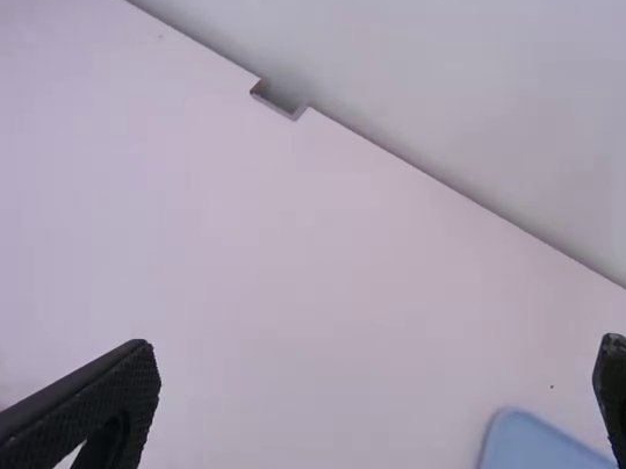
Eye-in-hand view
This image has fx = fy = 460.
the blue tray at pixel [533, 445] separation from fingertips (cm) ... 41.2
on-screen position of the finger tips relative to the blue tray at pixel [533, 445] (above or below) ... above
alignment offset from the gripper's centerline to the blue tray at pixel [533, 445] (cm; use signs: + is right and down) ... [15.0, 32.2]
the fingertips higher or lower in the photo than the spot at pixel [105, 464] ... higher
